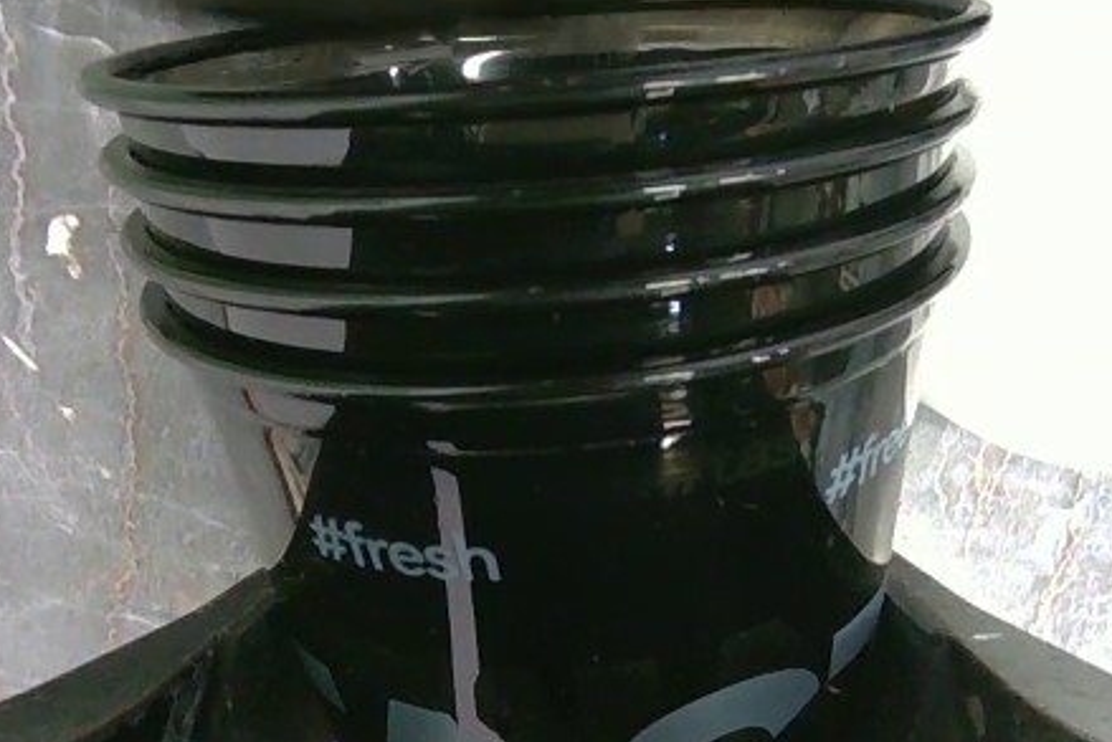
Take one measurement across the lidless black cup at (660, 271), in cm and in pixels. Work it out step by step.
Real size ~ 6.9 cm
Endpoints: (174, 301), (925, 255)
Size in the image = sqrt((925 - 174)**2 + (301 - 255)**2) = 752 px
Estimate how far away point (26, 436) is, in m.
0.182
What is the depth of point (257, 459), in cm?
9.5
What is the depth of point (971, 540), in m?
0.183
